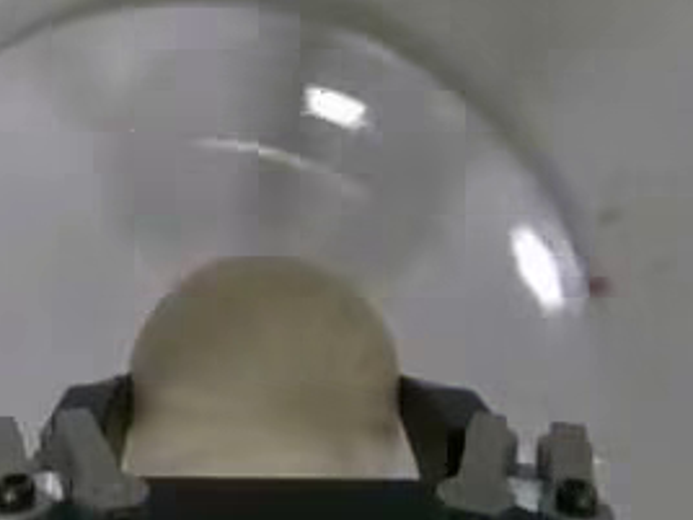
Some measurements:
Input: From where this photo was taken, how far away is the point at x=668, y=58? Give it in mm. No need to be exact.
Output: About 398 mm.
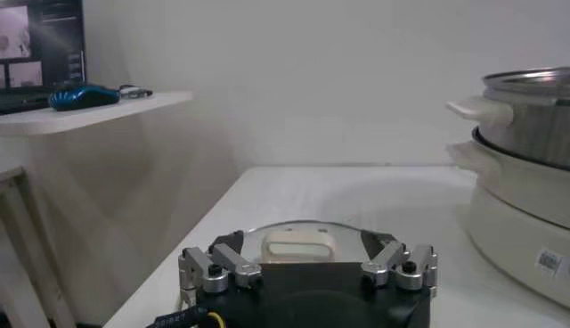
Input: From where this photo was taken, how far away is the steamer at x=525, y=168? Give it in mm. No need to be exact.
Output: About 288 mm.
